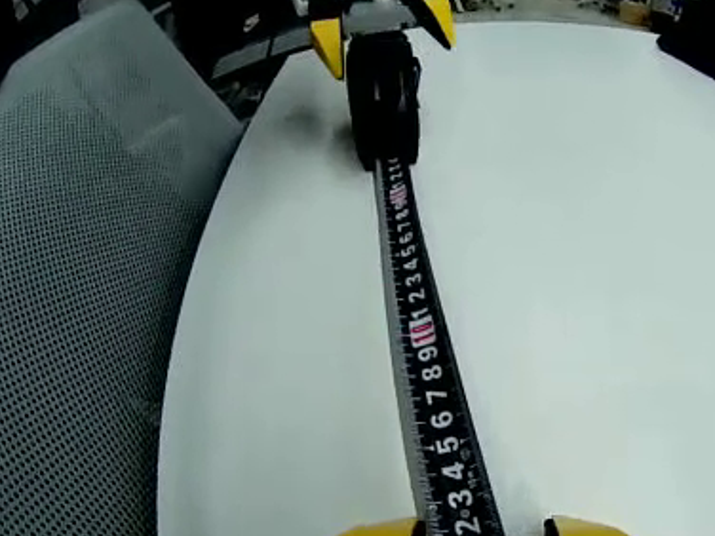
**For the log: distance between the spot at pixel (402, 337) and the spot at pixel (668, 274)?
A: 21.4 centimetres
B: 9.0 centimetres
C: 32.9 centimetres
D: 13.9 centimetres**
D

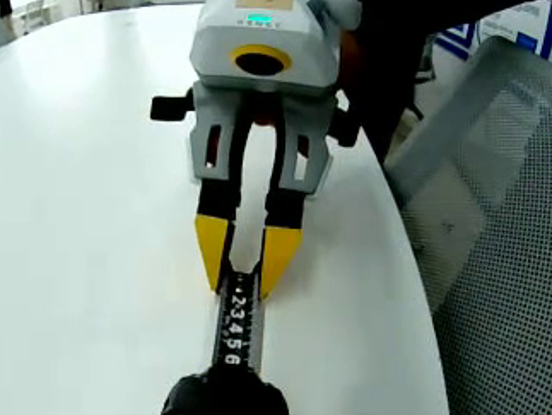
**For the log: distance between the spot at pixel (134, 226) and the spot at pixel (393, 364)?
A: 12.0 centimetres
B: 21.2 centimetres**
B

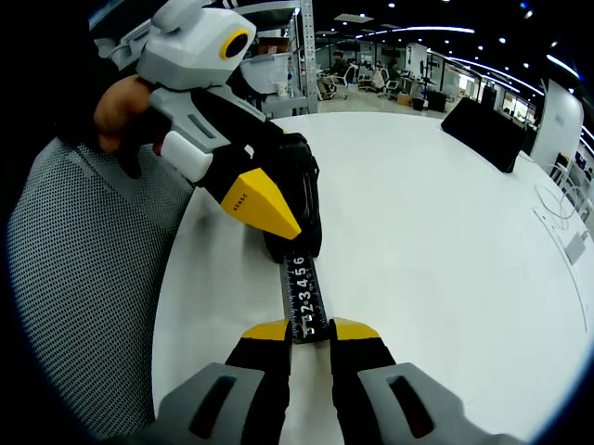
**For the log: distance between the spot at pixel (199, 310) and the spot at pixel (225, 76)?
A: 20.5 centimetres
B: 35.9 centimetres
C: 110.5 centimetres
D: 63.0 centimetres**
A

